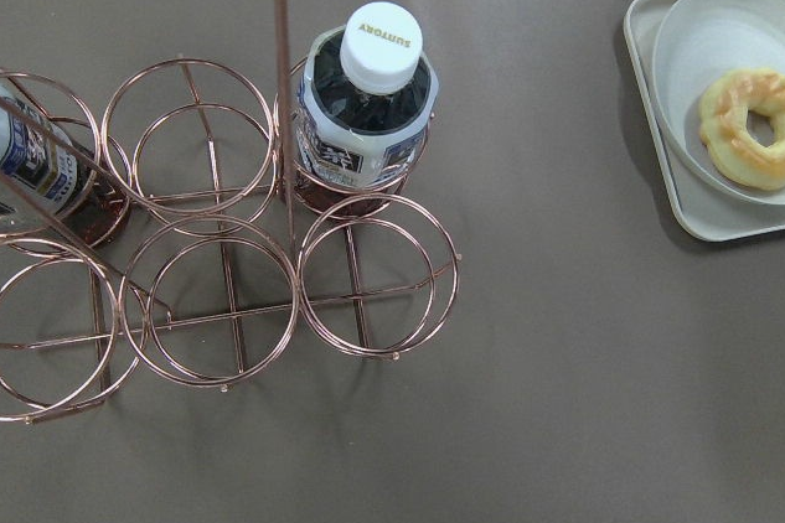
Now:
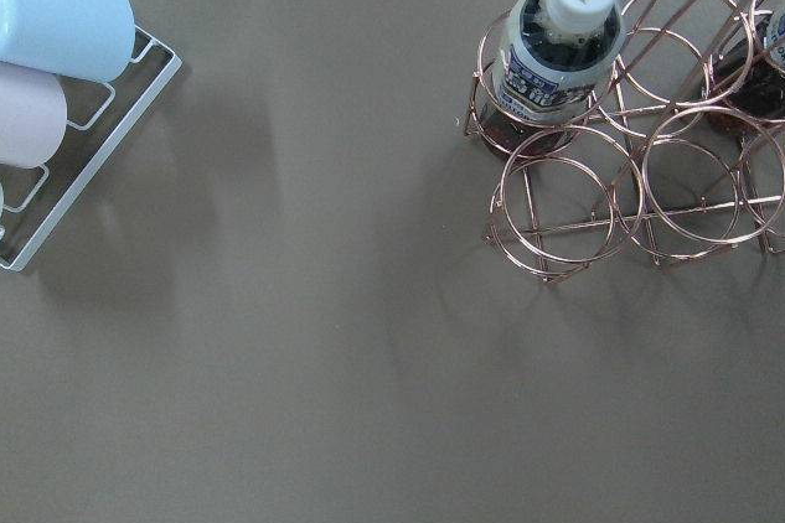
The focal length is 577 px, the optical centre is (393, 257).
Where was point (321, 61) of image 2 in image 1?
out of view
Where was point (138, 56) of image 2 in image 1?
out of view
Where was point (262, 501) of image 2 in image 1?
out of view
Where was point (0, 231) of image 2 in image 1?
out of view
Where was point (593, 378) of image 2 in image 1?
[154, 513]
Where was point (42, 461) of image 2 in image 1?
out of view
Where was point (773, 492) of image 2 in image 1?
out of view
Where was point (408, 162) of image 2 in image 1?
out of view
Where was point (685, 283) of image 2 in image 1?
[273, 391]
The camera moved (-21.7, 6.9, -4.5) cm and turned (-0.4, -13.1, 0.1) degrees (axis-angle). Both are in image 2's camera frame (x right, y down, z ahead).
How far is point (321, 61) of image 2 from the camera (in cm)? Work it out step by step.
Match in image 1: out of view, so can't triangulate
Depth by eye ~ 49.6 cm
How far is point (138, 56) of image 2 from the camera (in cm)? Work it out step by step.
Match in image 1: out of view, so can't triangulate
Depth by eye ~ 49.7 cm
